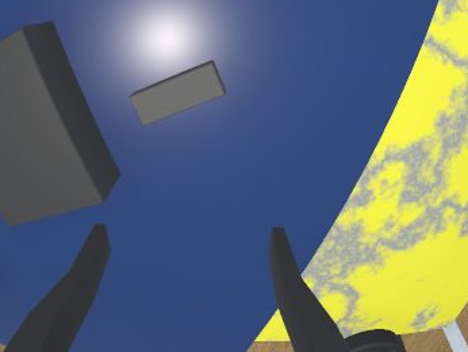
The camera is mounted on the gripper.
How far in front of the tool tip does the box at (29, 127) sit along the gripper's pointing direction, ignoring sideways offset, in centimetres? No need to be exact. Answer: 6 cm
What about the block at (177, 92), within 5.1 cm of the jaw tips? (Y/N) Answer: N
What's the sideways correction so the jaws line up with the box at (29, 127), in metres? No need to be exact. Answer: 0.10 m left
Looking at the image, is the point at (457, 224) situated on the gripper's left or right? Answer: right
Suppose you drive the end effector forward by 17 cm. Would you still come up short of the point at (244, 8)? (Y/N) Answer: N
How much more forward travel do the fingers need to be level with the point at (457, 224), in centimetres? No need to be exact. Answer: 8 cm
